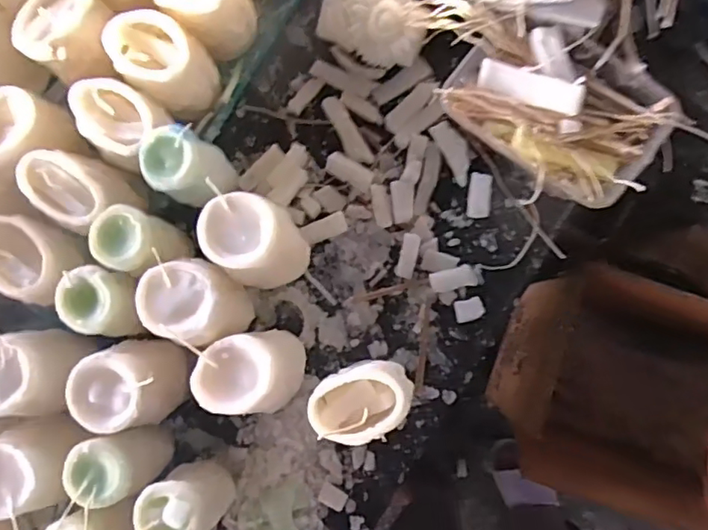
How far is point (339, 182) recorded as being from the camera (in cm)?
56.0

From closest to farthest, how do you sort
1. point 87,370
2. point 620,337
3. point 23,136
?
1. point 87,370
2. point 23,136
3. point 620,337

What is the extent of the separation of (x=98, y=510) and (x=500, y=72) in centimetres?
46.6

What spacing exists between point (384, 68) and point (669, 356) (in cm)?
57.4

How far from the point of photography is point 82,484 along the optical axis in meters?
0.438

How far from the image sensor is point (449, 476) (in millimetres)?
1141

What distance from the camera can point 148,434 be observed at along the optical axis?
503 millimetres

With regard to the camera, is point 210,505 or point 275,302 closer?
point 210,505

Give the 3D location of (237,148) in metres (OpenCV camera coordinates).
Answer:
(-0.115, -0.115, 0.569)

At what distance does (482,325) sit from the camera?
1.720ft

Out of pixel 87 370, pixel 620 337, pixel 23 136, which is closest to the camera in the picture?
pixel 87 370

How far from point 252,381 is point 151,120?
0.229 metres

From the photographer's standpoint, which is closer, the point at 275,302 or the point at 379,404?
the point at 379,404

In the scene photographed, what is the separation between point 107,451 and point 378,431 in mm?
205

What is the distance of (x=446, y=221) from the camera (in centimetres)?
54.1

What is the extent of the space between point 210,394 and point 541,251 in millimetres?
320

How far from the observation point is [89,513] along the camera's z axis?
432mm

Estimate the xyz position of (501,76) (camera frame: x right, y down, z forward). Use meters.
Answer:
(0.123, -0.157, 0.477)

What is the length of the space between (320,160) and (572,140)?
0.230 metres

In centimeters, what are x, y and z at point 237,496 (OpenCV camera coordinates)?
(-10.4, 20.6, 51.7)

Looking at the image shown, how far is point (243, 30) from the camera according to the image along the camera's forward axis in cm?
52.5

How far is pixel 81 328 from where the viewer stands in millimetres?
455
